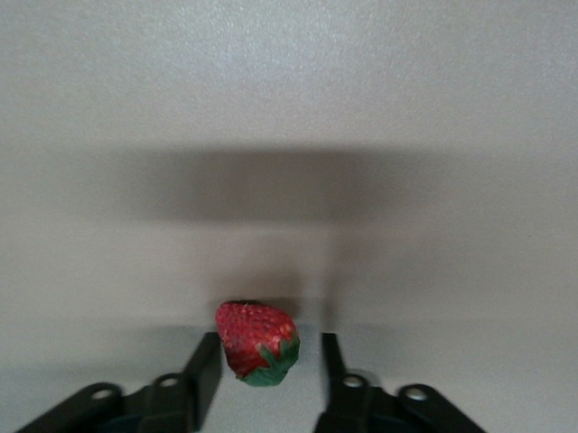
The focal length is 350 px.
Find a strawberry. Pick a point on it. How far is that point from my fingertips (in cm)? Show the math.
Where the fingertips would meet: at (269, 352), depth ≈ 16.4 cm
Strawberry: at (257, 333), depth ≈ 13.0 cm
Forward = object depth - fingertip depth = 13.0 - 16.4 = -3.4 cm
Right of the fingertips ≈ -0.2 cm
Down from the fingertips ≈ -2.0 cm
Distance = √(forward² + right² + down²) = √((-3.4)² + (-0.2)² + (-2.0)²) = 3.9 cm
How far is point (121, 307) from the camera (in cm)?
15.2
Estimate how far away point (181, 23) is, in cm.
11.7
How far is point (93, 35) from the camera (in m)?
0.12
